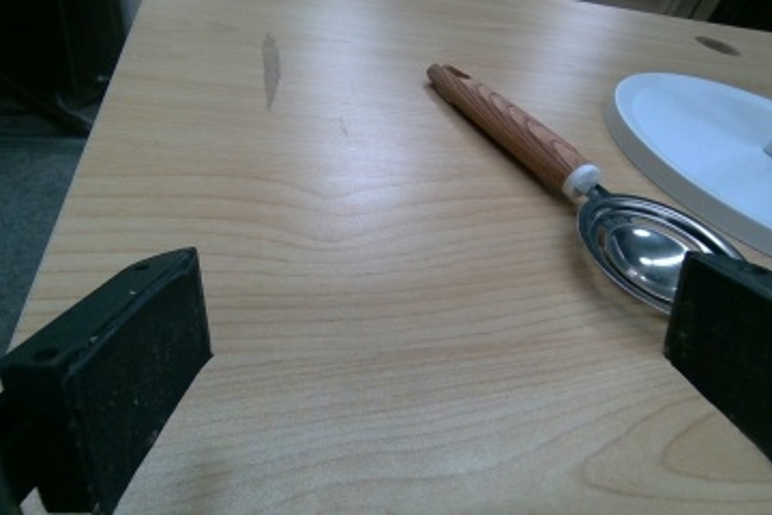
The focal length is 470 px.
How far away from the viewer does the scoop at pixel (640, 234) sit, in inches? 7.5
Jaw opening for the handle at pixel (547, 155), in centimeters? 2.0
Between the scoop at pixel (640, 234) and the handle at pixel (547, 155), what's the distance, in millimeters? 54
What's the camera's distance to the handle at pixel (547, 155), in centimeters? 21.4
